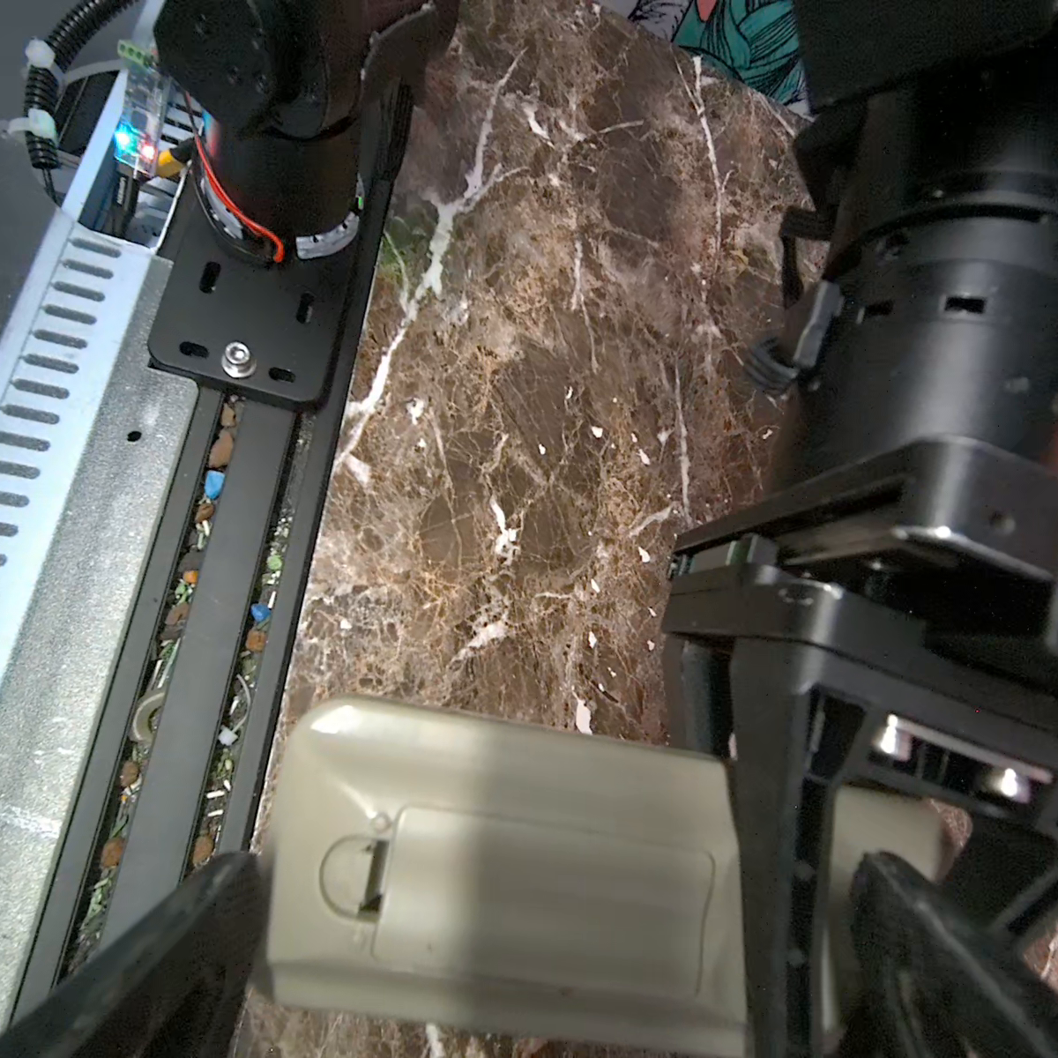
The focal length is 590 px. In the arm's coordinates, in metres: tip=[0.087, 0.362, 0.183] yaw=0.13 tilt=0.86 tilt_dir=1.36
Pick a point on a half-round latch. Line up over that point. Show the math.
Half-round latch: at (351, 877)
Where the gripper would land: (532, 882)
Offset right in the image: about -0.028 m
Offset up in the image: about 0.001 m
Image right, in the arm's axes = (cos(yaw), sin(yaw)) = (cos(0.13), sin(0.13)) = (0.992, 0.130)
Image up, in the arm's axes = (-sin(yaw), cos(yaw)) = (-0.130, 0.992)
Move = offset right * image right + offset up * image up = -0.028 * (0.992, 0.130) + 0.001 * (-0.130, 0.992) = (-0.028, -0.003) m
Target = tip + move = (0.087, 0.362) + (-0.028, -0.003) = (0.059, 0.359) m
Length of the move = sqrt((-0.028)^2 + (-0.003)^2) = 0.028 m
Lined up before the move (within 0.02 m)? 0.028 >= 0.02, so no
